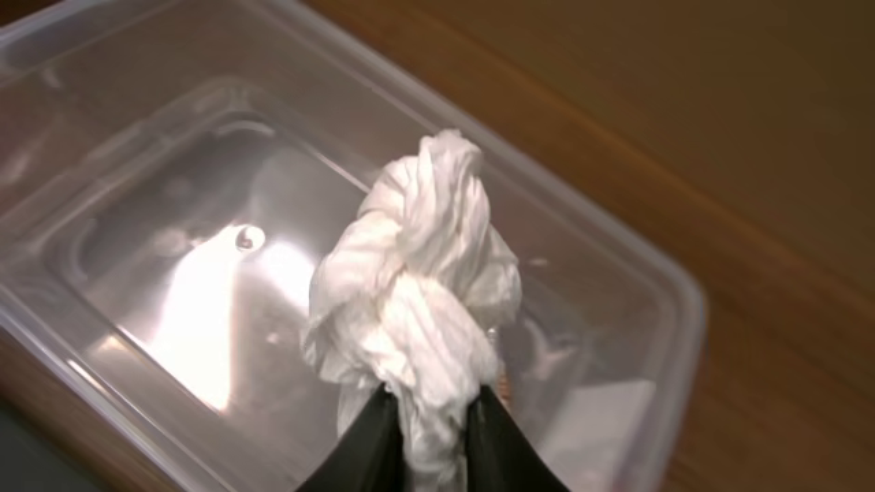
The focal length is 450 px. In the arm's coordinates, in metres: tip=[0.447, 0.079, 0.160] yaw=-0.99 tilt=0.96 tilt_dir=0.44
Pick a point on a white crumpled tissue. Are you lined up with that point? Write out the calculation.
White crumpled tissue: at (416, 308)
Where the gripper would land if lowered straight down: (433, 404)
Error right in the image: about -0.006 m
Error up in the image: about 0.016 m
Image right, in the arm's axes = (cos(yaw), sin(yaw)) = (cos(-0.99), sin(-0.99)) = (0.549, -0.836)
Image up, in the arm's axes = (-sin(yaw), cos(yaw)) = (0.836, 0.549)
Move = error right * image right + error up * image up = -0.006 * (0.549, -0.836) + 0.016 * (0.836, 0.549) = (0.010, 0.014) m
Goal = tip + move = (0.447, 0.079) + (0.010, 0.014) = (0.457, 0.093) m
Distance to move = sqrt(0.010^2 + 0.014^2) = 0.017 m
Lined up (within 0.02 m)? 0.017 < 0.02, so yes
